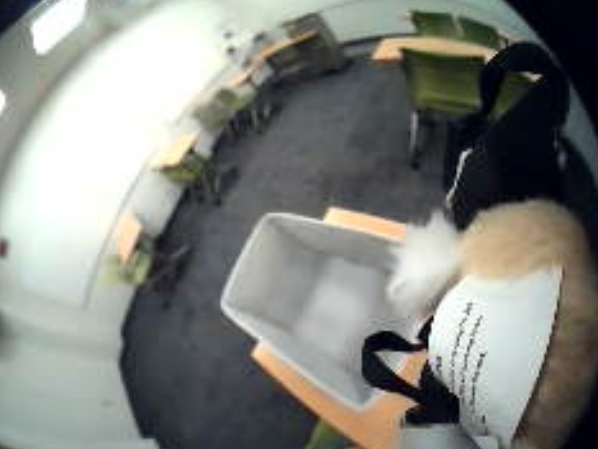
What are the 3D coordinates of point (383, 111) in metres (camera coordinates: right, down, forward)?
(0.894, -1.100, 1.834)

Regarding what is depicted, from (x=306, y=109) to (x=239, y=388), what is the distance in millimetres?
3030

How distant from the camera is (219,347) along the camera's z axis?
1.339 m

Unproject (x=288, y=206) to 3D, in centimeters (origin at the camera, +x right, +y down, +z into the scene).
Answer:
(-8.5, -15.9, 176.9)

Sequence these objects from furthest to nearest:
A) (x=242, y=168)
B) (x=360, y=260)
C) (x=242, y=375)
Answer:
(x=242, y=168)
(x=242, y=375)
(x=360, y=260)

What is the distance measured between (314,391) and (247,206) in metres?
1.816

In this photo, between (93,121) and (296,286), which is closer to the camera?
(296,286)

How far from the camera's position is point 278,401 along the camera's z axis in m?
1.003

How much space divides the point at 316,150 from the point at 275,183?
1.731ft

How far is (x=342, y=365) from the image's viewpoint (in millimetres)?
369

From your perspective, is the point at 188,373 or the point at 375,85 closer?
the point at 188,373

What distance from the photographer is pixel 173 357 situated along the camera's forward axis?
1.429 metres

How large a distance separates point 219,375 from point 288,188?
1746 millimetres

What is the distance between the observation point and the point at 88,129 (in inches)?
56.90

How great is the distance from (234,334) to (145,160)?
257.7cm

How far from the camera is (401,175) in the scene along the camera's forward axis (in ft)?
4.784

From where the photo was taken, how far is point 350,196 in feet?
5.128

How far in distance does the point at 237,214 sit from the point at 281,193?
0.513m

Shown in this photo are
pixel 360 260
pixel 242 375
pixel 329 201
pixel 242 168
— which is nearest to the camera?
pixel 360 260

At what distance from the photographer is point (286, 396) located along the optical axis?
3.315 ft

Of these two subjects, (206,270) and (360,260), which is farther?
(206,270)

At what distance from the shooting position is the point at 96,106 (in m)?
1.456

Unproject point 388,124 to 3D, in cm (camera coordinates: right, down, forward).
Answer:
(86.9, -90.7, 173.1)
